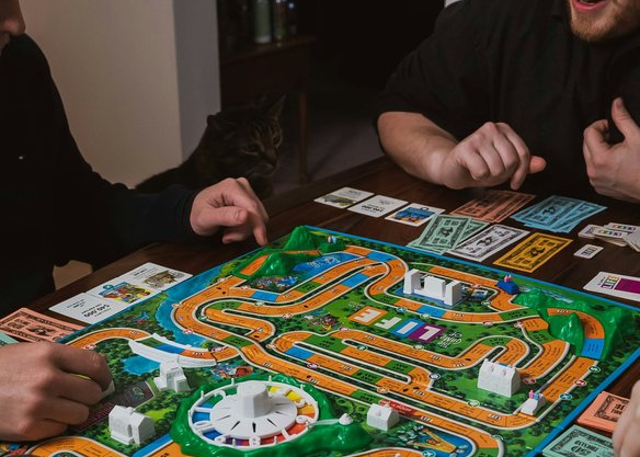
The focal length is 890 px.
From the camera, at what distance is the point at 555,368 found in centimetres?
113

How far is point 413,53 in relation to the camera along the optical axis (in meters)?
2.09

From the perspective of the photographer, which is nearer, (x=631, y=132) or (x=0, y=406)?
(x=0, y=406)

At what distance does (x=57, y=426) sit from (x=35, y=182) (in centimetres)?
77

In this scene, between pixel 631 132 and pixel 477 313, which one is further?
pixel 631 132

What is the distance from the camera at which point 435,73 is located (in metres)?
2.00

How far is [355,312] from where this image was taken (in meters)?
1.28

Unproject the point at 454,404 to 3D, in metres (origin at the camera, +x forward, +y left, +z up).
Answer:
(1.05, -0.16, -0.21)

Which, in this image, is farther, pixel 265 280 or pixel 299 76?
pixel 299 76

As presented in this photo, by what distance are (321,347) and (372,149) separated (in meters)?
3.72

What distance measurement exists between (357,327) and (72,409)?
40 centimetres

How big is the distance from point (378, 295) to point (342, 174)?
22.8 inches

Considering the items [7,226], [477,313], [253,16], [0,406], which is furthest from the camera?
[253,16]

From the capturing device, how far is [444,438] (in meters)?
0.99

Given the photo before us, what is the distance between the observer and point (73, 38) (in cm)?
377

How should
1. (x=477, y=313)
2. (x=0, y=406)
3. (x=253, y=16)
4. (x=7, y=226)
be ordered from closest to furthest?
1. (x=0, y=406)
2. (x=477, y=313)
3. (x=7, y=226)
4. (x=253, y=16)

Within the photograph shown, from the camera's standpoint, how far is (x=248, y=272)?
4.68 ft

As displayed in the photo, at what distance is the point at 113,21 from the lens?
360 cm

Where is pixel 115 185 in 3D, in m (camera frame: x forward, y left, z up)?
(1.85, 0.42, 0.09)

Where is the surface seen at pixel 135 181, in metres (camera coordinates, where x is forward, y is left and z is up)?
(3.78, 0.78, 0.20)

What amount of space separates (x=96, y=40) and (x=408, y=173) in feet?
7.38

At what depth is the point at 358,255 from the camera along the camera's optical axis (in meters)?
1.48

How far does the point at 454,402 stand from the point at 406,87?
3.67 ft
